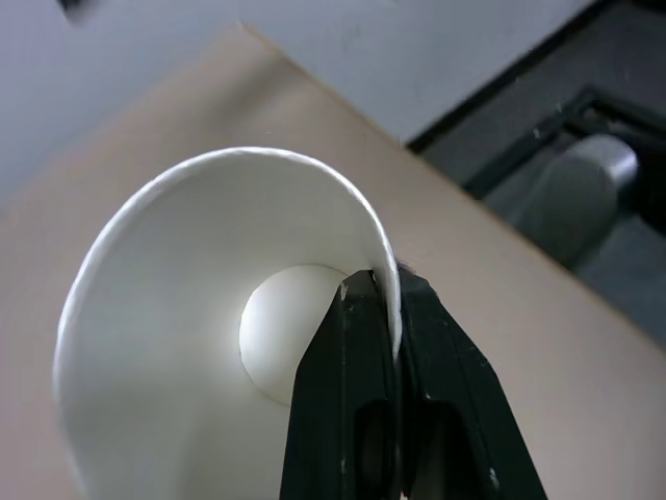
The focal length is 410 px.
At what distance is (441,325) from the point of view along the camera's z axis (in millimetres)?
69

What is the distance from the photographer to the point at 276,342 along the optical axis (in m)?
0.132

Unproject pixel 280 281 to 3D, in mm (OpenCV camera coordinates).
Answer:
(-17, 10, 134)

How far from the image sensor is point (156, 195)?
76 millimetres

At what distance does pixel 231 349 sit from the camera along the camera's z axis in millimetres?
129

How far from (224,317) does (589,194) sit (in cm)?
41.2

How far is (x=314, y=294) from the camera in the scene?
0.134m

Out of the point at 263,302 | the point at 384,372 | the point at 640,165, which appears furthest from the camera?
the point at 640,165

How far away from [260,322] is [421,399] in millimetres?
82

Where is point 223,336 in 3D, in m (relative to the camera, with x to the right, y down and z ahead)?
(-0.034, 0.026, 0.127)

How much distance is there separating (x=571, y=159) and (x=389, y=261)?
1.368 ft

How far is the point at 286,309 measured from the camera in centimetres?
13.4

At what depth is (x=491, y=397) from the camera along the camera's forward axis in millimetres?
60

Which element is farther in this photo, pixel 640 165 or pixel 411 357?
pixel 640 165

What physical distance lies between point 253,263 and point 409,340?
0.070 metres

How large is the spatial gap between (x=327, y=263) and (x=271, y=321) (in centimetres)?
2.7

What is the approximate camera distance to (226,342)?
12.8cm

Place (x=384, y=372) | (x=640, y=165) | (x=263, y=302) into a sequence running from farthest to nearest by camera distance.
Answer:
1. (x=640, y=165)
2. (x=263, y=302)
3. (x=384, y=372)

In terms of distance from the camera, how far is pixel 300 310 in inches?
5.29

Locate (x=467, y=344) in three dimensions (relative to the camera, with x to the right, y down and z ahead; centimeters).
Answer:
(2.2, 1.5, 6.6)

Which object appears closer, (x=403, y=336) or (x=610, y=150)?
(x=403, y=336)

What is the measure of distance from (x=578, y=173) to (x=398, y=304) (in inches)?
16.61
